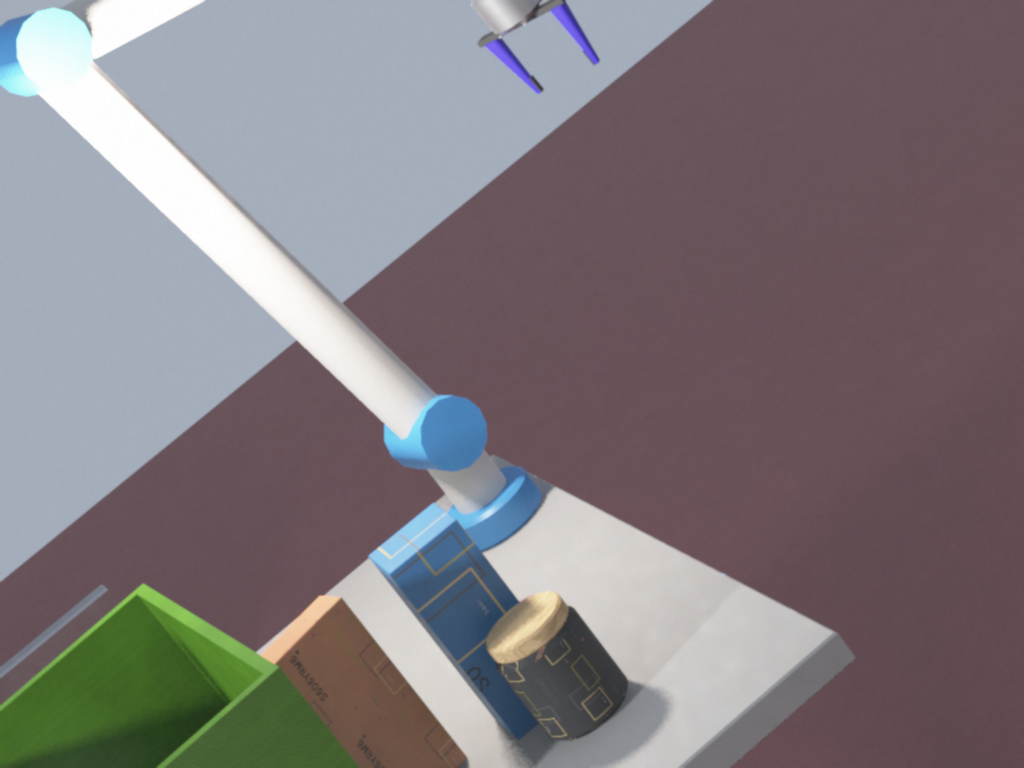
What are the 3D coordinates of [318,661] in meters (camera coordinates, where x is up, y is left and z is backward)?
(-0.228, 0.159, -2.579)

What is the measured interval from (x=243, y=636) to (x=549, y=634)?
11.230 feet

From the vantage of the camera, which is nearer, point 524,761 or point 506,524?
point 524,761

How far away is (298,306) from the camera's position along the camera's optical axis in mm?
2905

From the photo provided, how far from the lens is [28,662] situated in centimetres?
530.0

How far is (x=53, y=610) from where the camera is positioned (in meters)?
6.718

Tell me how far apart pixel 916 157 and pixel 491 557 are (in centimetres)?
297.7

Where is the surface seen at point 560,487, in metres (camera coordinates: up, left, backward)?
(-0.183, -0.086, -5.532)

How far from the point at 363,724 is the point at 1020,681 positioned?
162.9cm

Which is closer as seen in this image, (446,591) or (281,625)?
(446,591)

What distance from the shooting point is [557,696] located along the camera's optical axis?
2527 millimetres

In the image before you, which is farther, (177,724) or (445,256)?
(445,256)

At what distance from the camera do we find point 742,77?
22.466ft

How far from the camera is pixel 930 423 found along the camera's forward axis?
4824 millimetres

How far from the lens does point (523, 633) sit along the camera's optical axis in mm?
2522

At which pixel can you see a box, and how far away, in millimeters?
[455,604], 2580 millimeters

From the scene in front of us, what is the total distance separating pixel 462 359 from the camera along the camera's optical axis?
6434 mm

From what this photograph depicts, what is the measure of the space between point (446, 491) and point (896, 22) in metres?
3.712
